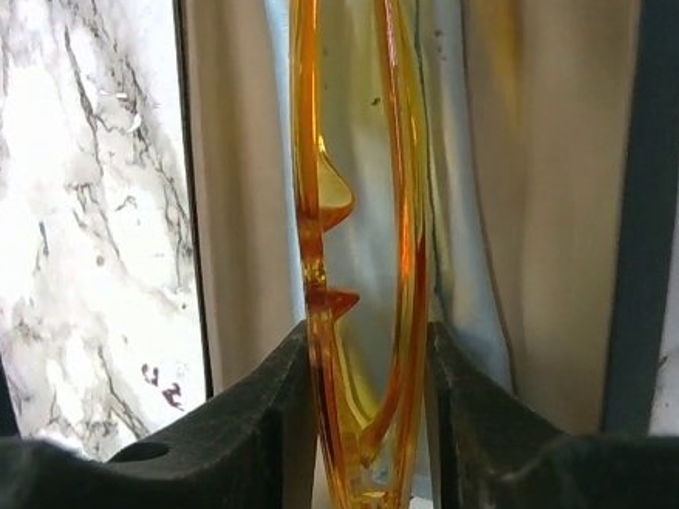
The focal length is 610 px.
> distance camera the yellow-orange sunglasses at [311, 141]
about 0.129 m
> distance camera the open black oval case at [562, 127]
about 0.128 m
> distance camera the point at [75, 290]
about 0.236 m
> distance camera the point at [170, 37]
about 0.187 m
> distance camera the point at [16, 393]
about 0.269 m
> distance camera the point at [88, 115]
about 0.211 m
